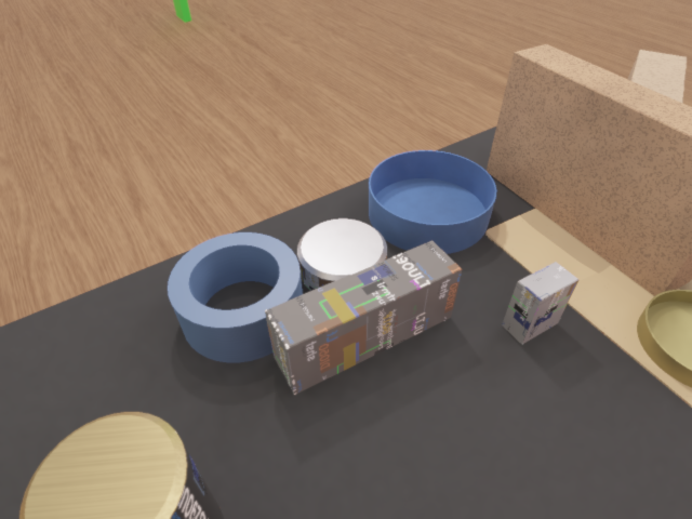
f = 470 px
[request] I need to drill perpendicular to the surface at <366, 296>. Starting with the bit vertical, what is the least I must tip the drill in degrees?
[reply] 0°
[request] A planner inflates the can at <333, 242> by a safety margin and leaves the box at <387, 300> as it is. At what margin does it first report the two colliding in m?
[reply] 0.018 m
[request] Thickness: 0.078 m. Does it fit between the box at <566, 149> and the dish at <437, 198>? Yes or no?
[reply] no
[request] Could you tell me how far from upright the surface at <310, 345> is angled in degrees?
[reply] 0°
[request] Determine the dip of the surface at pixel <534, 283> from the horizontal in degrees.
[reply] 0°
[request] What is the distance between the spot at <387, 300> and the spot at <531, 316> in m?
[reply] 0.120 m
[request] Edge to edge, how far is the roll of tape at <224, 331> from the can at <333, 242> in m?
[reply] 0.006 m
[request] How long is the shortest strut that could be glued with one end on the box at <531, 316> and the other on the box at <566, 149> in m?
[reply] 0.100 m
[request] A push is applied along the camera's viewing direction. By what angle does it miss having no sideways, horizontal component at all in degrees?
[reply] 45°
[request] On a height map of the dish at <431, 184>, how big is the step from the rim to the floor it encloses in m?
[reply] 0.038 m
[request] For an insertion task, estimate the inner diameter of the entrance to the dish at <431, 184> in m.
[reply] 0.131 m
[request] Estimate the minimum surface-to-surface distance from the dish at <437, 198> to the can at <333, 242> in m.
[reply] 0.020 m
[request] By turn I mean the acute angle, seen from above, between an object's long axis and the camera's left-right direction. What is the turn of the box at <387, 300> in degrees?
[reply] 29°
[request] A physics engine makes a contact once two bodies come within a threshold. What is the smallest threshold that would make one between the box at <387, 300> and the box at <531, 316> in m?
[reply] 0.044 m
